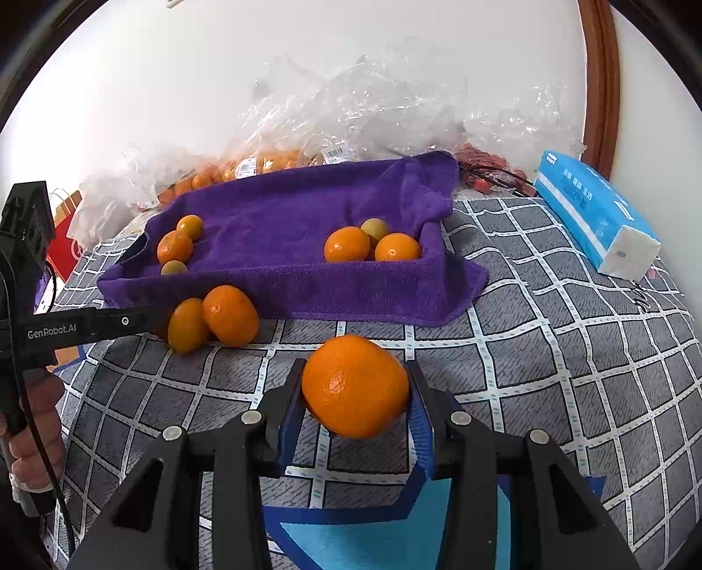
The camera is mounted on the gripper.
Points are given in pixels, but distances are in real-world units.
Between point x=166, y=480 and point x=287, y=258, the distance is 0.19 m.
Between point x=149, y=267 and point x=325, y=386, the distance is 0.28 m.
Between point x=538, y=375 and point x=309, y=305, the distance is 0.14 m.
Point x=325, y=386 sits 0.09 m from the camera.
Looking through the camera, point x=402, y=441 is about 0.11 m away.
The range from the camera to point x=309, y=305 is 0.17 m.
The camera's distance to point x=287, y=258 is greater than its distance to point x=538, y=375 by 0.10 m.
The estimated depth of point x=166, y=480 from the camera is 0.04 m.
